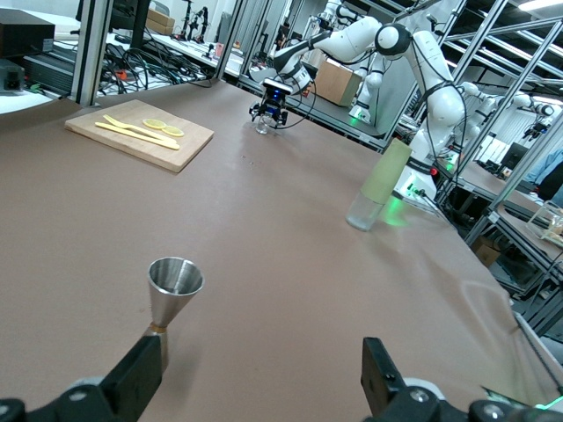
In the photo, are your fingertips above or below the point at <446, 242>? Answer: below
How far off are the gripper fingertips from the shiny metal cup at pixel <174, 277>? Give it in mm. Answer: 168 millimeters
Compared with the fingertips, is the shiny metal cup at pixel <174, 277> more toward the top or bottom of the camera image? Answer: top
